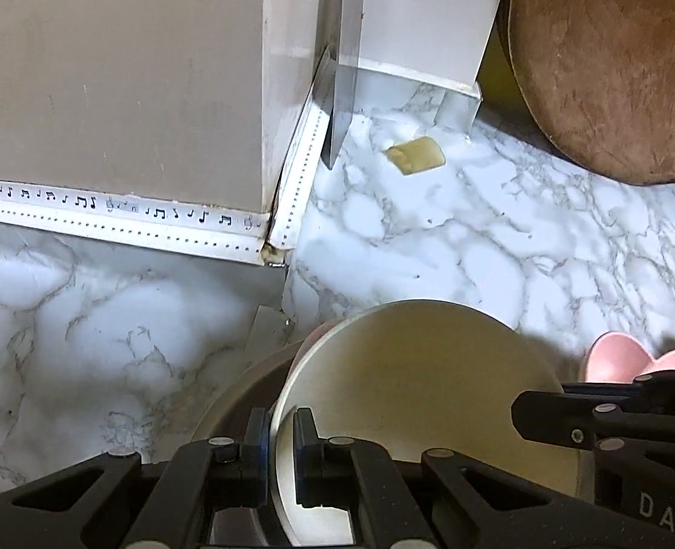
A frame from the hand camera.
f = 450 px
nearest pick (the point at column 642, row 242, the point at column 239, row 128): The point at column 239, row 128
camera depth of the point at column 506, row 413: 6.4 inches
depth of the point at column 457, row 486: 3.0 inches
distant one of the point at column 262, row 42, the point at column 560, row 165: The point at column 560, row 165
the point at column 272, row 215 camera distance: 10.4 inches
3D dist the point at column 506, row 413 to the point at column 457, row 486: 3.8 inches
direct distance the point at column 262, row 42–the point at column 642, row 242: 17.5 inches
